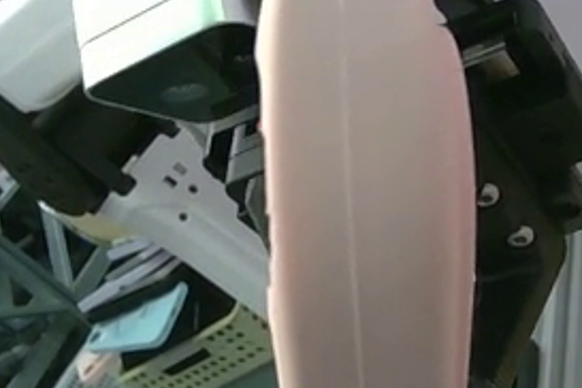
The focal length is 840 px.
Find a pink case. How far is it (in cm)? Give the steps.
Pixel: (361, 65)
Opposite edges: (271, 250), (473, 241)
Size in pixels = sqrt((473 - 271)^2 + (250 - 241)^2) = 202 px
Real size: about 1.4 cm
Distance from the camera = focal length * real size / size in pixels = 840 * 1.4 / 202 = 5.8 cm
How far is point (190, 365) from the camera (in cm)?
93.6
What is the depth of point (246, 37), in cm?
17.1
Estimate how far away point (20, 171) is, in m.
0.47
